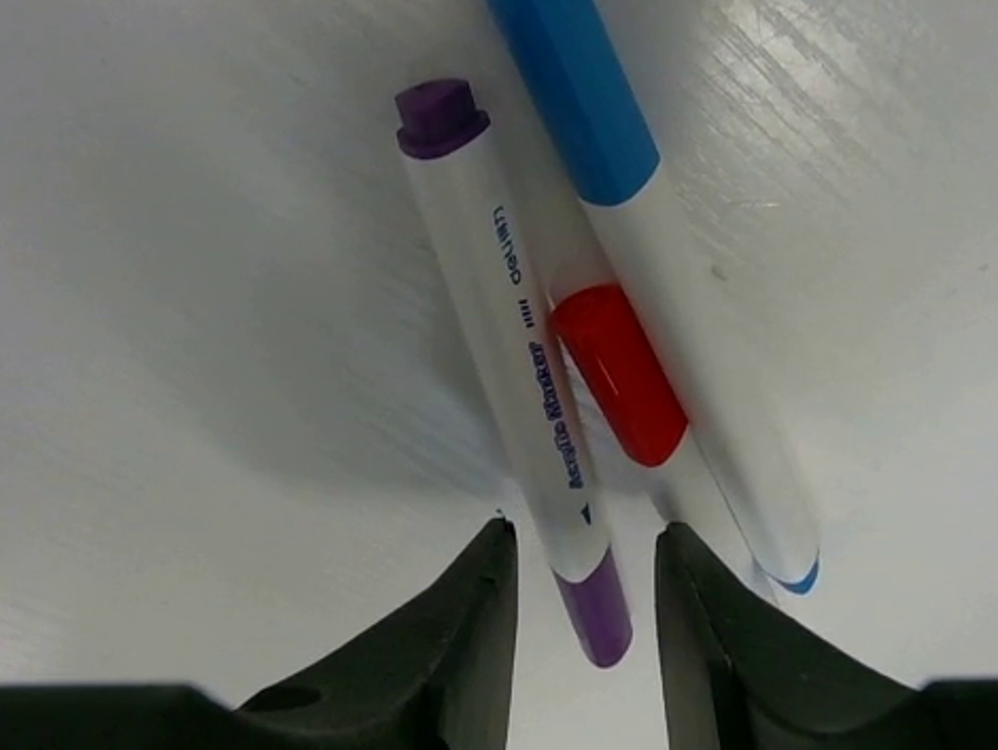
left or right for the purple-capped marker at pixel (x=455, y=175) left
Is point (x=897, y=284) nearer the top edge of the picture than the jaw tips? yes
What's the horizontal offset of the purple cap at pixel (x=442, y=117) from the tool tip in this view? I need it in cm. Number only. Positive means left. 1.8
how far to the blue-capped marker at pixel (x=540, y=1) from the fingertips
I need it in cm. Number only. 8.7
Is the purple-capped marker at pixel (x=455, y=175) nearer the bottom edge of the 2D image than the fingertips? no
